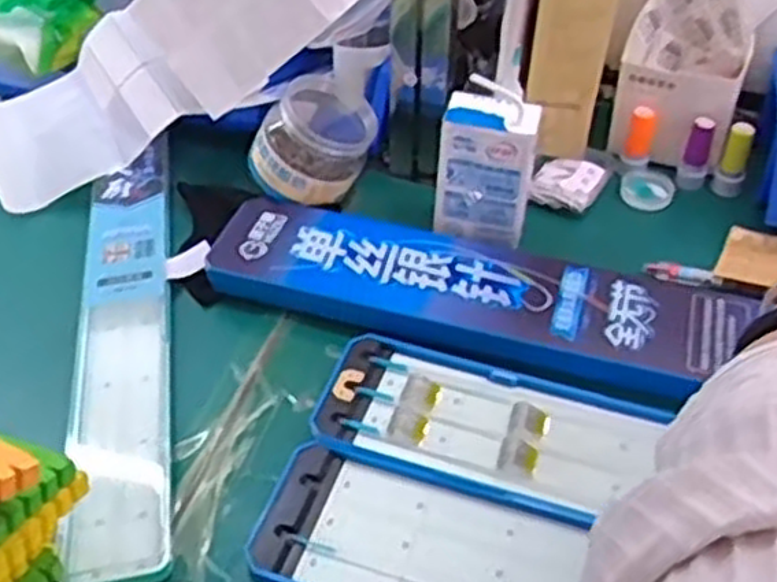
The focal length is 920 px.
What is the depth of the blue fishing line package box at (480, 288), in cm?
62.3
